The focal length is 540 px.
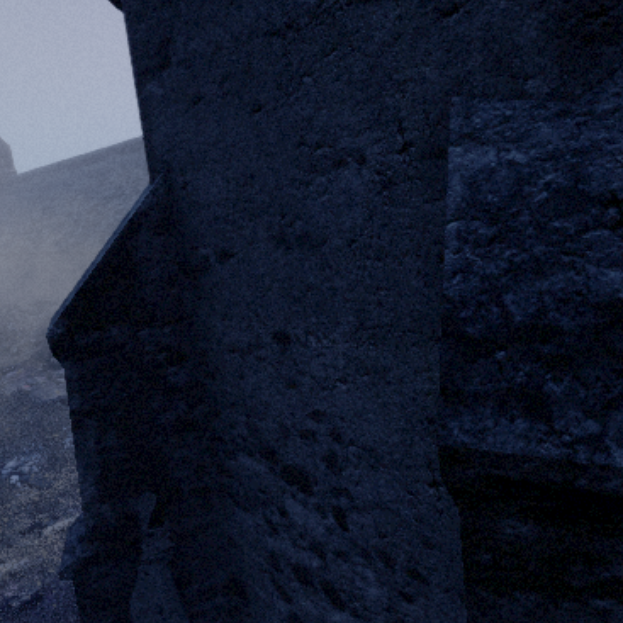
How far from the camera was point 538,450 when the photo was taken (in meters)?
1.69

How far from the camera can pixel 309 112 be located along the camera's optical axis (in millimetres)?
3013

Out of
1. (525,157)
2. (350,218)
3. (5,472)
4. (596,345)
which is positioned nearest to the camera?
(596,345)

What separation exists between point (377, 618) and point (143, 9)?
443 centimetres

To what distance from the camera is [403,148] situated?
2.73 metres

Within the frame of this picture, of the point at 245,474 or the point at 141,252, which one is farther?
the point at 245,474

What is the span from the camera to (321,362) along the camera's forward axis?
11.3 ft

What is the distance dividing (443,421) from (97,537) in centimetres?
345

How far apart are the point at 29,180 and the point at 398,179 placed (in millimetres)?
46922

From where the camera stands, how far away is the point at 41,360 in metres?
16.8

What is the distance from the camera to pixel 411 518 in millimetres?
3319

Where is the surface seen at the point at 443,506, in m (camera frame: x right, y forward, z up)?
(0.67, 3.15, -1.03)

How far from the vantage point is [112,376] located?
3.97m

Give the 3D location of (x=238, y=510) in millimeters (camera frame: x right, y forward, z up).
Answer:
(-616, 4430, -1574)

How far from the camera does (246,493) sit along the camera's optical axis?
4295mm

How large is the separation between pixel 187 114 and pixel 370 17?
5.02 feet

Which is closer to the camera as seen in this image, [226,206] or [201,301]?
[226,206]

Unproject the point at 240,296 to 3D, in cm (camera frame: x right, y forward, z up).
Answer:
(-52, 377, 11)

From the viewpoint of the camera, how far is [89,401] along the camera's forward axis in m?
3.92

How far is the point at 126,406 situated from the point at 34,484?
684cm

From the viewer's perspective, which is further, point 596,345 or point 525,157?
point 525,157

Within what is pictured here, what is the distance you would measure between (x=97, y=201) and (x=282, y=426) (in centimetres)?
3012

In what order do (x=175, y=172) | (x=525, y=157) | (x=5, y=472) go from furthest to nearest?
(x=5, y=472)
(x=175, y=172)
(x=525, y=157)
